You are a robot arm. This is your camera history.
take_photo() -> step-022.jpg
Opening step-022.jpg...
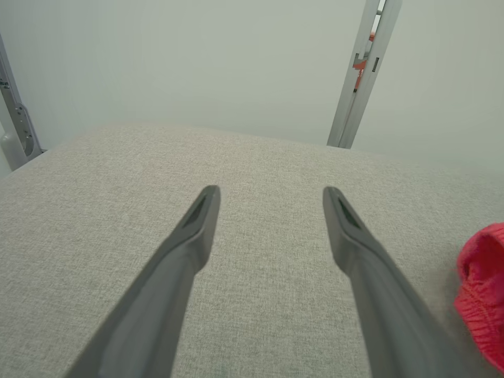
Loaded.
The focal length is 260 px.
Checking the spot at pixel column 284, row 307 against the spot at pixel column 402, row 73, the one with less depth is the spot at pixel column 284, row 307.
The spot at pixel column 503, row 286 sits 16.2cm from the camera.
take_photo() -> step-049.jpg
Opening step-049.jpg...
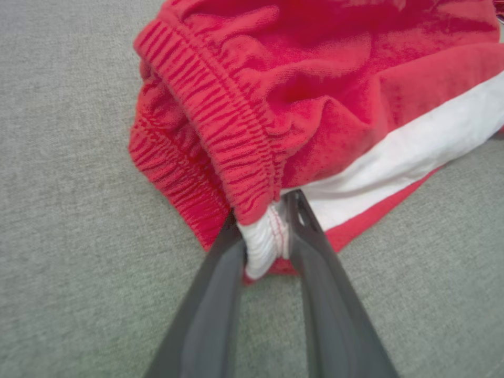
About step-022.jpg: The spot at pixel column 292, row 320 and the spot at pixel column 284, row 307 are 1.2cm apart.
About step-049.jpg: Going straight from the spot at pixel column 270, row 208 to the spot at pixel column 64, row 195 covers 8.3cm.
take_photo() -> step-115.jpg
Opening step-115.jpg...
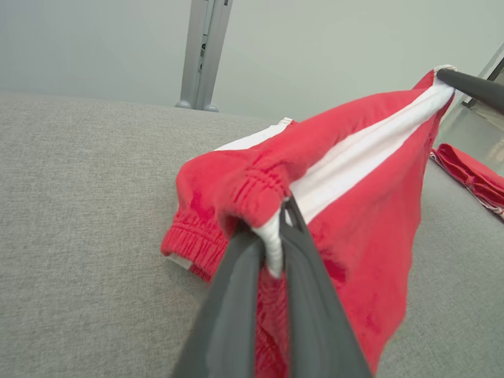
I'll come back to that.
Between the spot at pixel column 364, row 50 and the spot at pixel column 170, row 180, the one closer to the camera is the spot at pixel column 170, row 180.
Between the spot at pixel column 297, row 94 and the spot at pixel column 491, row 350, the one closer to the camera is the spot at pixel column 491, row 350.
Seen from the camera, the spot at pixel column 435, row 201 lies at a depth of 34.6cm.
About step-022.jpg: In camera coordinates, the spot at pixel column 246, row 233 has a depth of 25.3cm.
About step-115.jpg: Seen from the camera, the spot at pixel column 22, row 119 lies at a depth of 23.7cm.
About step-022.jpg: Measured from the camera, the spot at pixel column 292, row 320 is 19.3cm away.
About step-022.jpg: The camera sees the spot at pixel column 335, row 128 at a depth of 73.8cm.
